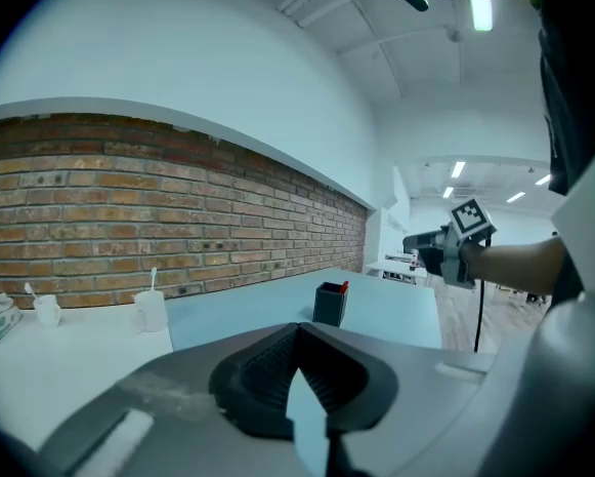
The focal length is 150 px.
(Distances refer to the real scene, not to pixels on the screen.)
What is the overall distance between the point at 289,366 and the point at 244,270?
0.668 m

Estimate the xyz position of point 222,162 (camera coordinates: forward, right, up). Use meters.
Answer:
(0.589, -0.319, 0.330)

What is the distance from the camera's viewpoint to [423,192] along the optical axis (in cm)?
387.5

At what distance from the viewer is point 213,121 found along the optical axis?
0.416 m

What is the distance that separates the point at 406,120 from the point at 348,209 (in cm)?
153.0

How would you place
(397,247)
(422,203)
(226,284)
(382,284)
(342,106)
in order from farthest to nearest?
(422,203)
(397,247)
(342,106)
(382,284)
(226,284)

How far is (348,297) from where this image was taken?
652 mm

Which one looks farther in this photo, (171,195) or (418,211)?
(418,211)

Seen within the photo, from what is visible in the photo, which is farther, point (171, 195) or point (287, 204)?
point (287, 204)

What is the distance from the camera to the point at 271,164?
78.0cm

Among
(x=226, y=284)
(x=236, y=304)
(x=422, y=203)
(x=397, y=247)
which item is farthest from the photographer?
(x=422, y=203)

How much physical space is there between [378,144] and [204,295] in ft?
7.741

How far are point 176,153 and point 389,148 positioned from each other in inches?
85.49

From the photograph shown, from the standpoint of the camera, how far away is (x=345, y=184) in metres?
1.108

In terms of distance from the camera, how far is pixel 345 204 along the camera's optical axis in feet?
4.648

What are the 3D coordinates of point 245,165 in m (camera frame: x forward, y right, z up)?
(0.670, -0.243, 0.345)

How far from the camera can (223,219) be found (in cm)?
61.8

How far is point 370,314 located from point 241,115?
2.913ft

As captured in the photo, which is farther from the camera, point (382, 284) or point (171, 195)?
point (382, 284)

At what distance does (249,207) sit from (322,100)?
893 mm

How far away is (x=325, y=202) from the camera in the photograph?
3.827 ft

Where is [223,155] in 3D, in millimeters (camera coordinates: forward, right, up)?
(589, -317, 364)

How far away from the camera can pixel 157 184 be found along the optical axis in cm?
41.5
